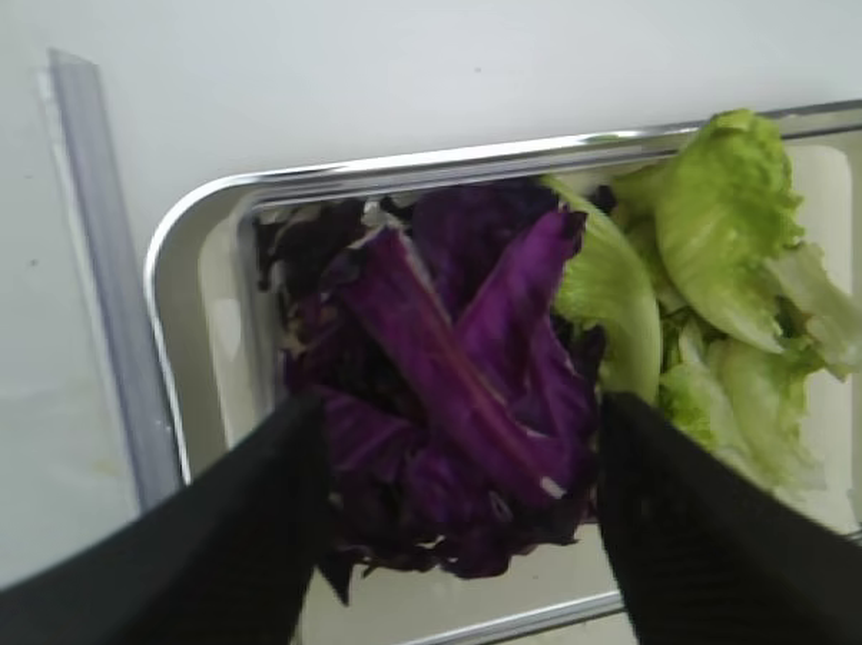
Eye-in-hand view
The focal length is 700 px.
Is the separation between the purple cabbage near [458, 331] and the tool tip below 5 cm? No
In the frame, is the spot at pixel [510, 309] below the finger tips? No
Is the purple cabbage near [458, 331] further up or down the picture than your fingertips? Up
